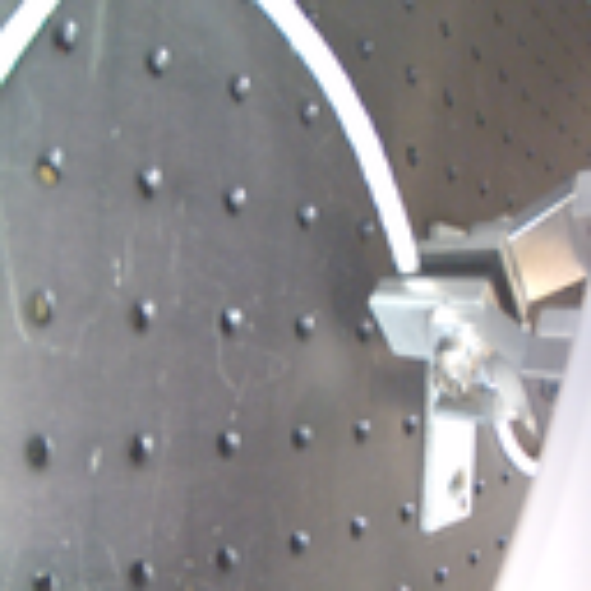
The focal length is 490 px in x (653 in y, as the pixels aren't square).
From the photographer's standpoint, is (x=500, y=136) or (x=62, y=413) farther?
(x=500, y=136)

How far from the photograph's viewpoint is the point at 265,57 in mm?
139

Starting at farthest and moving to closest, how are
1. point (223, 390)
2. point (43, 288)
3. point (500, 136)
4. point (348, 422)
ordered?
point (500, 136), point (348, 422), point (223, 390), point (43, 288)

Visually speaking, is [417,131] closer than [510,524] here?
Yes

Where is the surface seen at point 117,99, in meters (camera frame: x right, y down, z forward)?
(-0.043, -0.037, 0.113)

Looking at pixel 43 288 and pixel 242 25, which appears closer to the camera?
pixel 43 288

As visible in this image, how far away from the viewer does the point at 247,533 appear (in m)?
0.13

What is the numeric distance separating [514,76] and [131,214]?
20.6cm

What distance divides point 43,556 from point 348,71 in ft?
0.46

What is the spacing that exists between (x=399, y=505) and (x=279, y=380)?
64 millimetres

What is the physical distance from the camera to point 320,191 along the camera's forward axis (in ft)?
0.49

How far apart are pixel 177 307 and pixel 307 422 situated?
0.05 metres

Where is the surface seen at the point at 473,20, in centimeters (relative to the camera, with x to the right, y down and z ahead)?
(8.5, -9.9, 20.8)

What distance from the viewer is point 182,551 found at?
0.12m

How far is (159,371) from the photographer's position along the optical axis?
0.388ft

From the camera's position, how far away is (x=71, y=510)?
0.340 ft

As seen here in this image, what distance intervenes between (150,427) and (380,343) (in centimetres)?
8.1

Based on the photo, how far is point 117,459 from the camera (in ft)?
0.36

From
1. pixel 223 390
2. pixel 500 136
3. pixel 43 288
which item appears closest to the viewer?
pixel 43 288

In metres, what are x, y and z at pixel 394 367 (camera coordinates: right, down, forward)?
(0.035, 0.018, 0.167)

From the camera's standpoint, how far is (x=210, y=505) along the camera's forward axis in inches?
4.92

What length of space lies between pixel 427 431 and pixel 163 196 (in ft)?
0.38

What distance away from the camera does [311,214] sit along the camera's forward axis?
0.484ft
